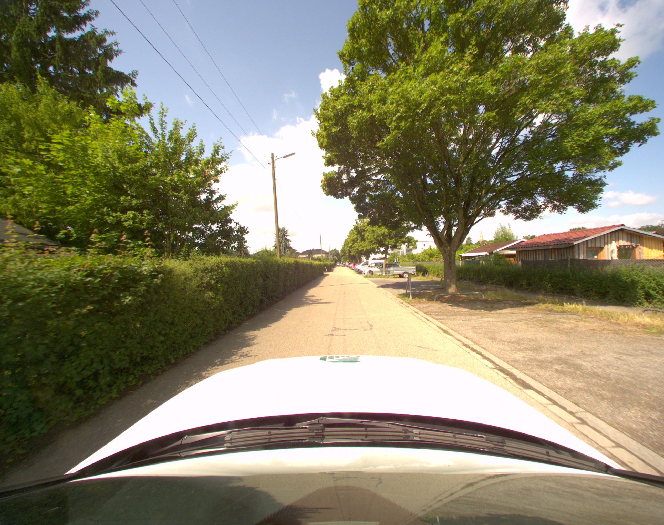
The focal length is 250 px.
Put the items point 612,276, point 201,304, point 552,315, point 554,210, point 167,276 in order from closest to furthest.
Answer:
point 167,276 < point 201,304 < point 552,315 < point 612,276 < point 554,210

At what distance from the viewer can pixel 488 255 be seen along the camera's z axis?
1715 cm

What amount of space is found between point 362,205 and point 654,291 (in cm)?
1180

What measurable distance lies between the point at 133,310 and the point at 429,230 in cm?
991

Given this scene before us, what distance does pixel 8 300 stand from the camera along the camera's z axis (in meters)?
2.08

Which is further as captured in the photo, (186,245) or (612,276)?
(612,276)

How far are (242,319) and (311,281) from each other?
13478 millimetres

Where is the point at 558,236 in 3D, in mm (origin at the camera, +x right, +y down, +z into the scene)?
(12957, -1382, 14525)

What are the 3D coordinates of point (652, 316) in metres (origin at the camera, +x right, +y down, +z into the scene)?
(7.28, 1.25, 5.73)

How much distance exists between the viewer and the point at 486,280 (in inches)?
613

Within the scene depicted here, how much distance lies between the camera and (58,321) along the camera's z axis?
2419 mm

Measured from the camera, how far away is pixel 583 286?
30.9 feet

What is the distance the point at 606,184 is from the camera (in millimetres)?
8599

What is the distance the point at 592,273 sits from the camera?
9.26 metres

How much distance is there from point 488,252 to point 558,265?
880cm

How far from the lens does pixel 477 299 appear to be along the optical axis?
9.17 m

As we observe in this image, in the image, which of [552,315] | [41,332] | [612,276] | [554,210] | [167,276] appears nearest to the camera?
[41,332]

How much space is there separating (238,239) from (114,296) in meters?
4.86

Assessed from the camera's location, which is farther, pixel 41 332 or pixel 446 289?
pixel 446 289

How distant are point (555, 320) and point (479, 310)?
69.6 inches

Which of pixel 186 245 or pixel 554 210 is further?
pixel 554 210

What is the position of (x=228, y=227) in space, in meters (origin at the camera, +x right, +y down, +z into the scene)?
(-3.65, -1.10, 8.37)

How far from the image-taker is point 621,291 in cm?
811
